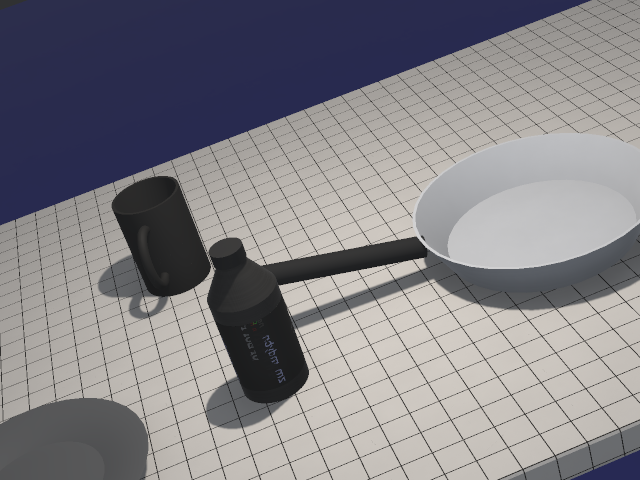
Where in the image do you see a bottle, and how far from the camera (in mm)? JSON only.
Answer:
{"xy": [254, 325], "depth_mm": 953}

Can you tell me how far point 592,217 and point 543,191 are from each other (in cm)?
7.8

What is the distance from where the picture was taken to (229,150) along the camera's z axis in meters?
1.456

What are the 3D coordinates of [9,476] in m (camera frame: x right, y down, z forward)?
(-0.281, 0.214, 1.006)

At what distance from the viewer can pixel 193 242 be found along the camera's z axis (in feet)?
3.888

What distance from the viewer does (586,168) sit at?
115.1 centimetres

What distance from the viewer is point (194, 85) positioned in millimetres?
3737

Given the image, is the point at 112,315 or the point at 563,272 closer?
the point at 563,272

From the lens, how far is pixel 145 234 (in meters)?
1.134

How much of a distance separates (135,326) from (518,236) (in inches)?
16.00

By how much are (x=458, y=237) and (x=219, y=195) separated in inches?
13.87

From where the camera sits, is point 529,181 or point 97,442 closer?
point 97,442

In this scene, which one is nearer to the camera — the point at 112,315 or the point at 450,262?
the point at 450,262

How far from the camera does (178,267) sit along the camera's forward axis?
1.179 m

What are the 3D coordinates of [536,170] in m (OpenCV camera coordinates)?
(0.229, -0.074, 1.177)

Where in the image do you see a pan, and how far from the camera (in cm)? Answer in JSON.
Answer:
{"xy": [514, 217], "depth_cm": 113.3}

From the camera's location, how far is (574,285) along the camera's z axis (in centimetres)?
102.0

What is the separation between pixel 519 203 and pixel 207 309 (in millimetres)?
342

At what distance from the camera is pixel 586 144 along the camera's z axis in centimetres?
115.0
